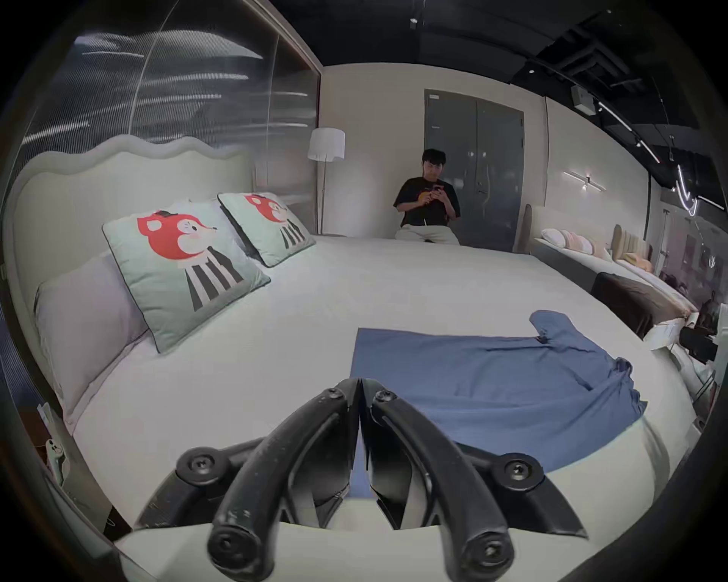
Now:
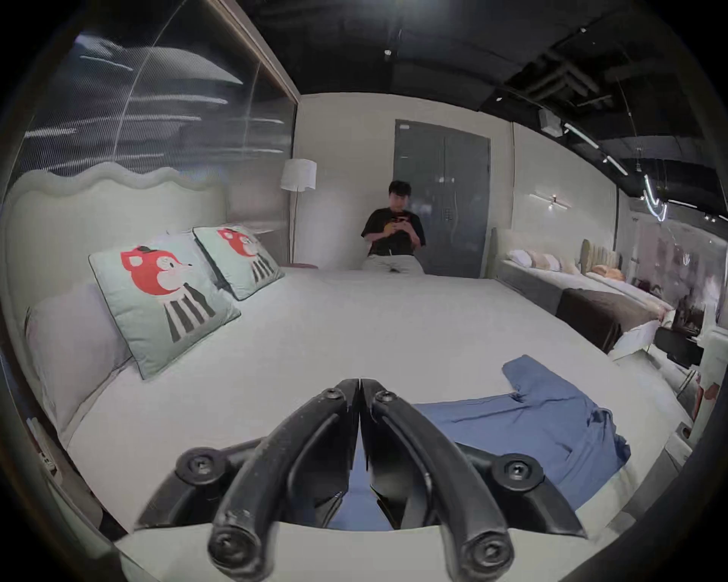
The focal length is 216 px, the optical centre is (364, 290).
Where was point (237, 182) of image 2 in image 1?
[263, 152]
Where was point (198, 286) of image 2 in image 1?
[224, 250]
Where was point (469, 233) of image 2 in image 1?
[502, 208]
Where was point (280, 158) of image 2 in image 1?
[306, 131]
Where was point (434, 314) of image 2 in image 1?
[479, 284]
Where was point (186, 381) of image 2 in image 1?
[207, 352]
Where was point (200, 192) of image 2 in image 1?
[224, 161]
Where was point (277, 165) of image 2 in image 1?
[303, 138]
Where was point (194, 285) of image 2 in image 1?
[219, 249]
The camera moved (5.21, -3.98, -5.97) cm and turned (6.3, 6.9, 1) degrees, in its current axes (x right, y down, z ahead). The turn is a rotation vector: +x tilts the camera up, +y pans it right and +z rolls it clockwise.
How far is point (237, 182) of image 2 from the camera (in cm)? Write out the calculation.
In image 1: (263, 152)
Lens distortion: too large to triangulate
Depth: about 142.0 cm
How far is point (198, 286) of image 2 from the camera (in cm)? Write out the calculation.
In image 1: (224, 250)
Lens distortion: too large to triangulate
Depth: about 55.2 cm
